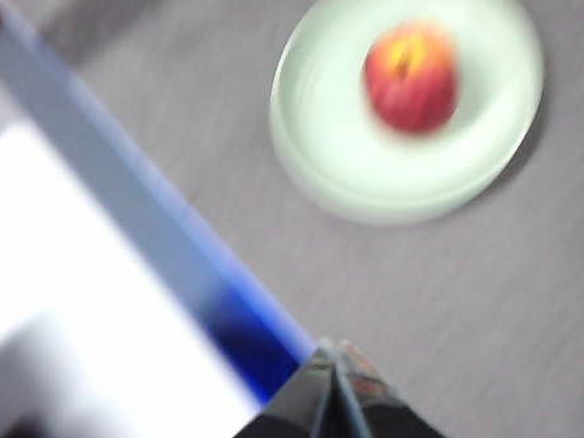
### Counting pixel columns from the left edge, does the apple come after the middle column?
yes

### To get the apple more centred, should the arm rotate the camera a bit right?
yes

